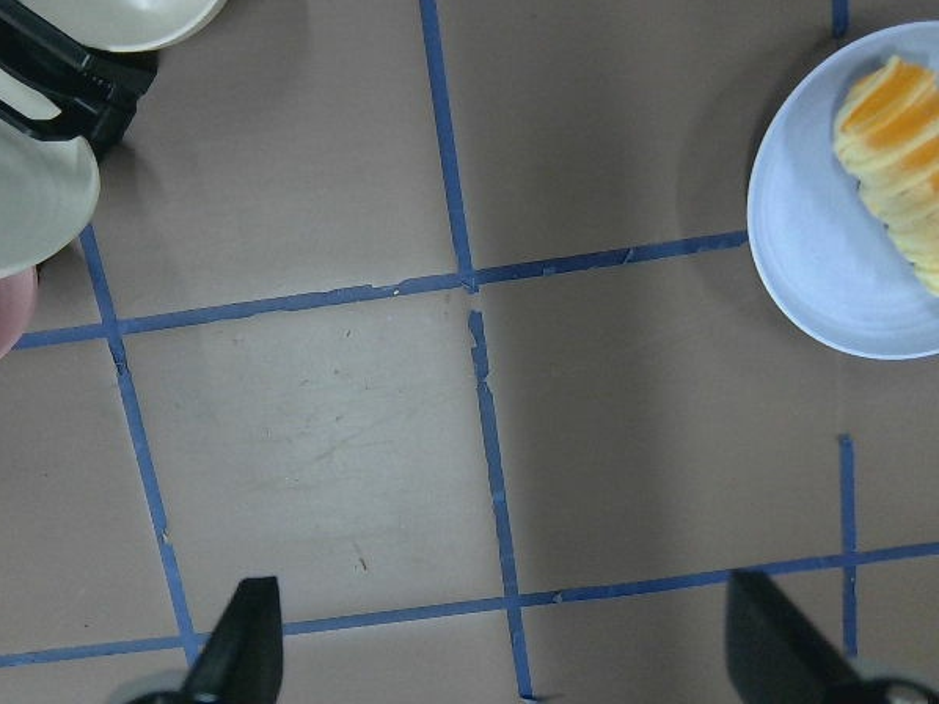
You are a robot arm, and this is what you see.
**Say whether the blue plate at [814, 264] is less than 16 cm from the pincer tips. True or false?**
False.

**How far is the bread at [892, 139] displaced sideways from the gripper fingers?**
24.1 cm to the right.

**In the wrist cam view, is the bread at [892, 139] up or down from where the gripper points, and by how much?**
13.8 cm up.

